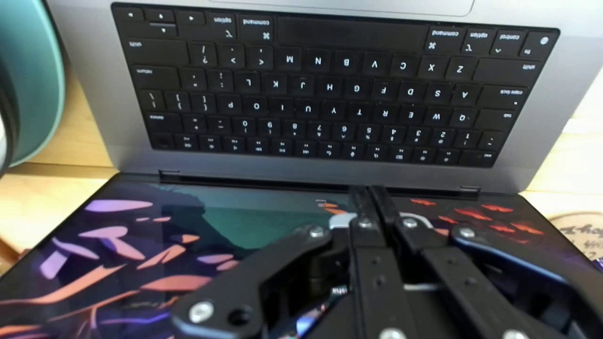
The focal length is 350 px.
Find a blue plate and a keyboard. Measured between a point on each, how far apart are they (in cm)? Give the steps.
Blue plate: at (30, 51), depth ≈ 22.1 cm
Keyboard: at (264, 84), depth ≈ 24.1 cm
Gap in the image plane ≈ 14.9 cm
Depth gap = 24.1 − 22.1 = 2.0 cm
Straight-line distance = √(gap in the image plane² + depth gap²) = √(14.9² + 2.0²) = 15.0 cm
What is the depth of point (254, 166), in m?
0.29
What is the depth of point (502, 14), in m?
0.21
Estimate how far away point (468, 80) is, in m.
0.24
